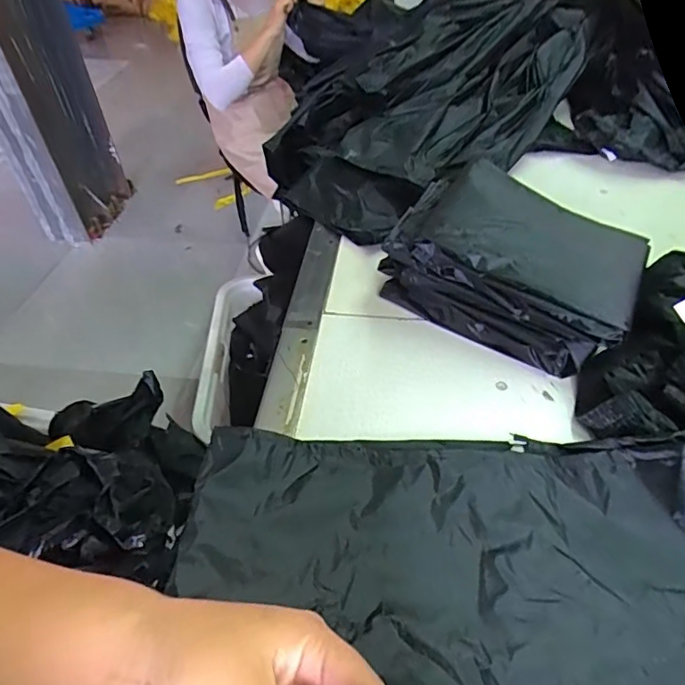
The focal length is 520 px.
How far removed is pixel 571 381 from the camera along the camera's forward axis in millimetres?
637

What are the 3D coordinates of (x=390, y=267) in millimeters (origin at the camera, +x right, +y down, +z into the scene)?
(69, -109, 750)

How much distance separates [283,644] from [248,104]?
187.2cm

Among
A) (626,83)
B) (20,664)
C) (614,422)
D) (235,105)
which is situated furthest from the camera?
(235,105)

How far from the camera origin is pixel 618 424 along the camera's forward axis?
55.6 centimetres

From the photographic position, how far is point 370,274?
2.634 feet

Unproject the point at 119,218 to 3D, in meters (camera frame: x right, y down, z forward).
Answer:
(-1.032, -0.573, 2.401)

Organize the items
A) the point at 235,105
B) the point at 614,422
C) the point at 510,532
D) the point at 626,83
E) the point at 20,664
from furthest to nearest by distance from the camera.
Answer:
the point at 235,105 → the point at 626,83 → the point at 614,422 → the point at 510,532 → the point at 20,664

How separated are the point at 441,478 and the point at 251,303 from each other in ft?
3.383

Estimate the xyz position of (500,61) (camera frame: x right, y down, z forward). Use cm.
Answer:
(35.4, -62.7, 115.8)

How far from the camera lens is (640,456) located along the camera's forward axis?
0.521 m

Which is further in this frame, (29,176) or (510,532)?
(29,176)

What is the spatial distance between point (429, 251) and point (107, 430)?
0.831m

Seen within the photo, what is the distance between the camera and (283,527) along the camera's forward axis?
0.497 meters

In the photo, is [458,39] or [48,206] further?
[48,206]

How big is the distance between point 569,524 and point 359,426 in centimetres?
23.5

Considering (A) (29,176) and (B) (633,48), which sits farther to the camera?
(A) (29,176)

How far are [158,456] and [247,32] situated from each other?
5.113 ft

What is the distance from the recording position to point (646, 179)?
1.027 m

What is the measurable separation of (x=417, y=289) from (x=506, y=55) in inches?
30.68

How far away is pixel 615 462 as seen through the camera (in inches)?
20.99

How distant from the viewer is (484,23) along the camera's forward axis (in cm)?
125.4

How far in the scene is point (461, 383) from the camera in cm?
64.1
